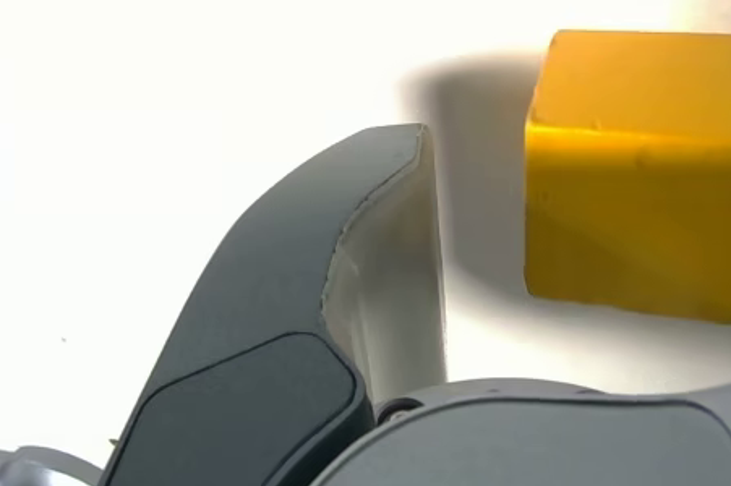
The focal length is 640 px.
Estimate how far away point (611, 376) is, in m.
0.20
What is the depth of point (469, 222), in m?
0.17
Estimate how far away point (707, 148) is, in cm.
9.6
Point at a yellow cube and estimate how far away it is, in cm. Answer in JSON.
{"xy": [650, 179], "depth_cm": 10.0}
